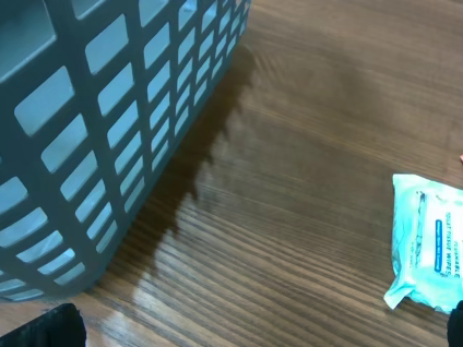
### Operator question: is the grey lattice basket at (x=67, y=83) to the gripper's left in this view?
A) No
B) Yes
B

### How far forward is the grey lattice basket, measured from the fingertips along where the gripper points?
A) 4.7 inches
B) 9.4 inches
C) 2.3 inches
C

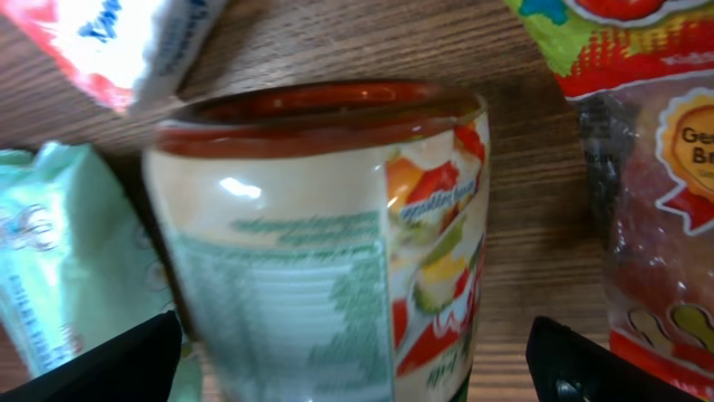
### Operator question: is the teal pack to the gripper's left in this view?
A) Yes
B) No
A

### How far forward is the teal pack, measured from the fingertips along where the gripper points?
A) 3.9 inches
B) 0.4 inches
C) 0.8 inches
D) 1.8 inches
C

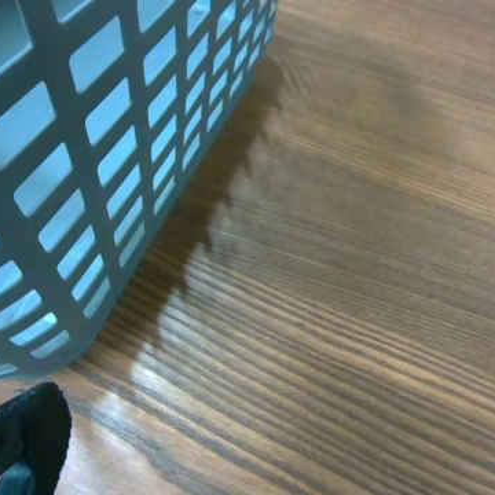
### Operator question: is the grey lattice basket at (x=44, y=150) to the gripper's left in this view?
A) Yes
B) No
A

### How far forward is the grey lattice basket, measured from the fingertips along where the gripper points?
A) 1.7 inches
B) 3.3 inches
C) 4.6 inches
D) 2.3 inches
D

